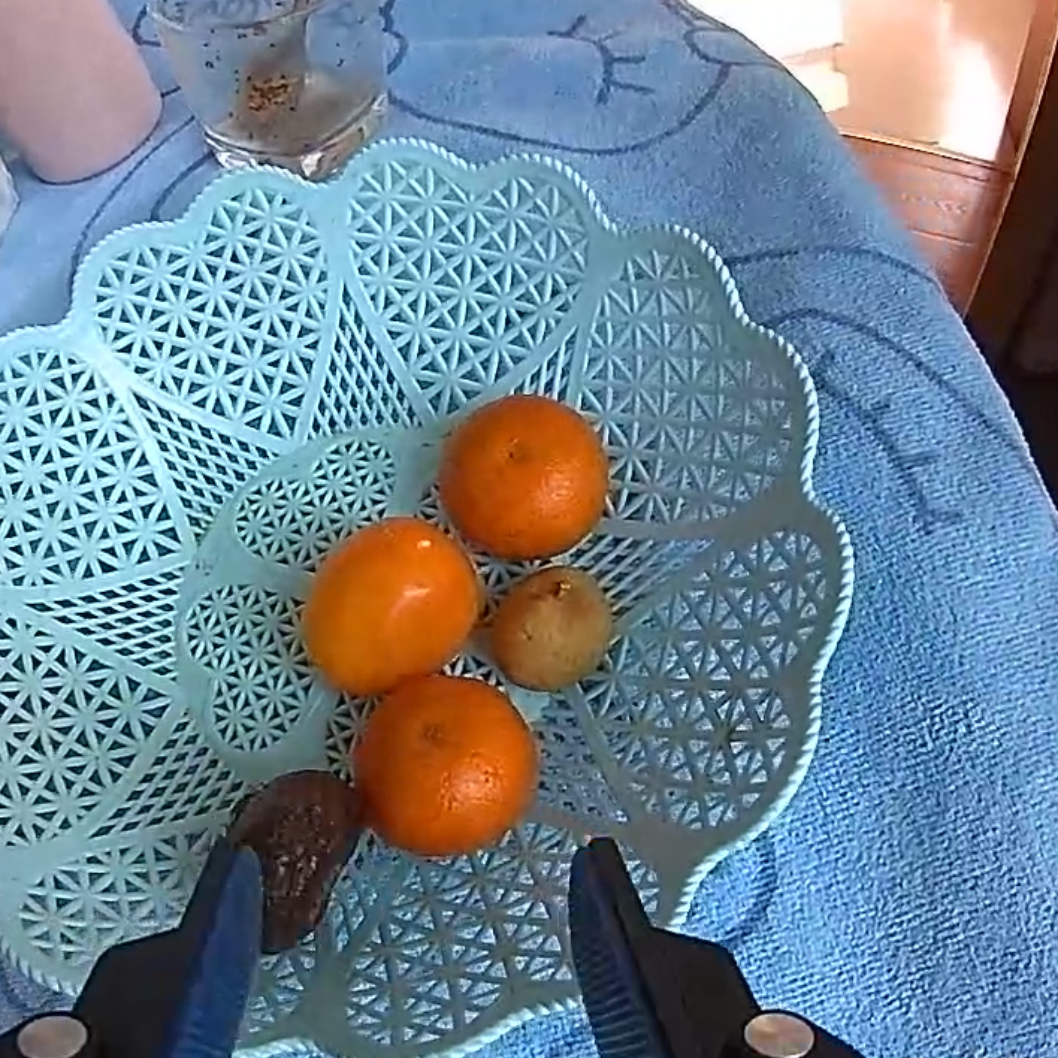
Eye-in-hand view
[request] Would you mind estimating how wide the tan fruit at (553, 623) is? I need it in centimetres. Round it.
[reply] about 3 cm
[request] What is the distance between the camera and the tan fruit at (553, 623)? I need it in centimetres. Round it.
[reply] about 20 cm
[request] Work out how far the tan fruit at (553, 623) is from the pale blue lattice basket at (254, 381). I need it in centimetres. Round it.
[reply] about 12 cm
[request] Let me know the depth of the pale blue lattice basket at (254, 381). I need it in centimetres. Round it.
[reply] about 25 cm
